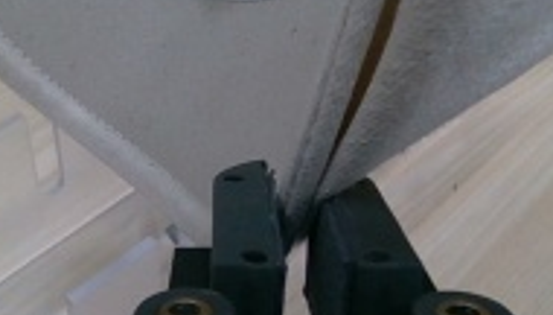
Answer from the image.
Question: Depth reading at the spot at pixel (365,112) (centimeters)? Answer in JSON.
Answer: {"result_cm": 9}

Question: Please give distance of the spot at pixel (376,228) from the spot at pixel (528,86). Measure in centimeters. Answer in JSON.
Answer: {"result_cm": 26}

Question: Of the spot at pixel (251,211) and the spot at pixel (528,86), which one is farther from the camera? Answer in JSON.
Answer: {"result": "spot at pixel (528,86)"}

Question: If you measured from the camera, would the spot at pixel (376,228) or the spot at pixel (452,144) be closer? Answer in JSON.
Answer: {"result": "spot at pixel (376,228)"}

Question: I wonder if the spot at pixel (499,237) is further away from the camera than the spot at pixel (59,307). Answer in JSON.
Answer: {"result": true}

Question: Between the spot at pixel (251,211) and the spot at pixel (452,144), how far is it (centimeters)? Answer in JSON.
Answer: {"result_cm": 21}

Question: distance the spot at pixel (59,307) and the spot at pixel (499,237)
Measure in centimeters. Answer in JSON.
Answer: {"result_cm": 18}

